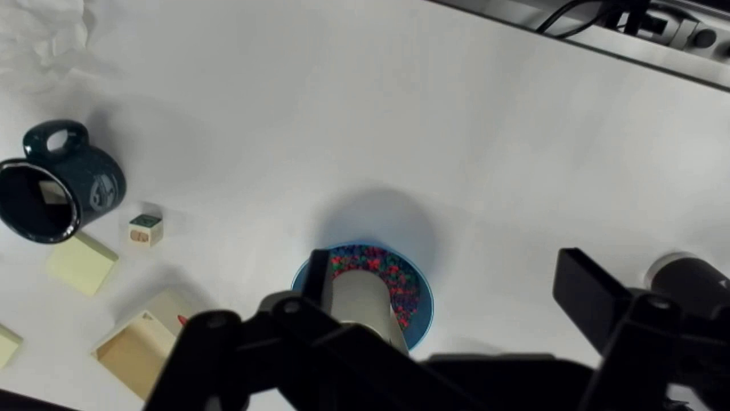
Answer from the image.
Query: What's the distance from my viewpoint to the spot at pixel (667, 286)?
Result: 0.487 m
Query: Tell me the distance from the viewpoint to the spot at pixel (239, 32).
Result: 0.460 m
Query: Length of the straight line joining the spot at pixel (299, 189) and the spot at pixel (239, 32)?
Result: 0.189 m
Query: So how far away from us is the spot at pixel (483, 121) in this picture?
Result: 0.471 m
